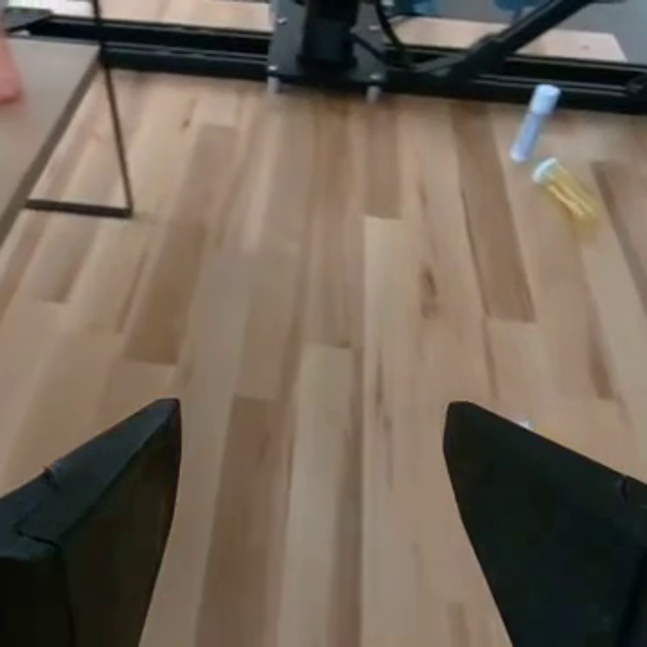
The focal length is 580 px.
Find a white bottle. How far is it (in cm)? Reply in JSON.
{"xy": [545, 97], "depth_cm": 51.9}
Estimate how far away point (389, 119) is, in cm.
60.7
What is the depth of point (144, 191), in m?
0.524
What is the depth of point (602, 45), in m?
0.708
